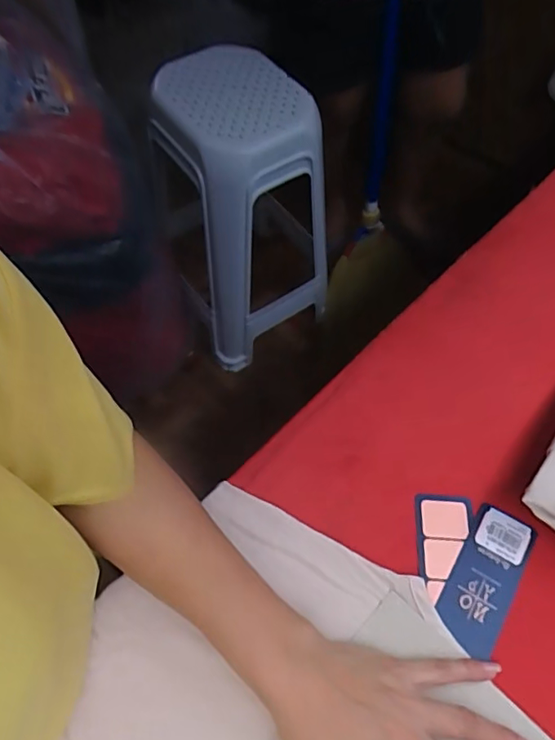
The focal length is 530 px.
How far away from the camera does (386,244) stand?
1570 millimetres

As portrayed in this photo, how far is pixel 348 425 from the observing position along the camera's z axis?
46.0 centimetres

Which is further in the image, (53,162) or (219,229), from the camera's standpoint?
(219,229)

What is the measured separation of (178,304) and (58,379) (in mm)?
1045

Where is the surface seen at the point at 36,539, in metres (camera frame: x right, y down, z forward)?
(-0.121, 0.085, 0.264)

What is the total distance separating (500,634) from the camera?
0.37 metres

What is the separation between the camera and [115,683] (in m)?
0.36

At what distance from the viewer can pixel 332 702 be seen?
0.32 m

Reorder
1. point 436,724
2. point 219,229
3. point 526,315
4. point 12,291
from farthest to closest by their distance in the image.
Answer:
point 219,229 > point 526,315 > point 436,724 > point 12,291

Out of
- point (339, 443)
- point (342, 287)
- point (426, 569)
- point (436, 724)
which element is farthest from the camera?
point (342, 287)

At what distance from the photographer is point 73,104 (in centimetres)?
87.0

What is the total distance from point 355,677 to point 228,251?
103.6cm

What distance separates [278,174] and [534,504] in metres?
0.84

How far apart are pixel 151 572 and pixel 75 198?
2.199ft

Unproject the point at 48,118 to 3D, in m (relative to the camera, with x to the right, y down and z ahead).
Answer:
(-0.365, -0.401, 0.839)

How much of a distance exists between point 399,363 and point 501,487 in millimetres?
137

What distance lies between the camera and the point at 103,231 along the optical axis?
912 millimetres

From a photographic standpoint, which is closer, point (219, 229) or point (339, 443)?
point (339, 443)

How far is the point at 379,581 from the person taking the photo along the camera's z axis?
38.5 cm

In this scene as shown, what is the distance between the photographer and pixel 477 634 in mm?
371

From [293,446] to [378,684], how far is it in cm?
18.7

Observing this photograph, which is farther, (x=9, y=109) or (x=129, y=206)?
(x=129, y=206)

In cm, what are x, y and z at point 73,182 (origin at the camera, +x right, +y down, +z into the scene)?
(-31.2, -28.7, 80.6)
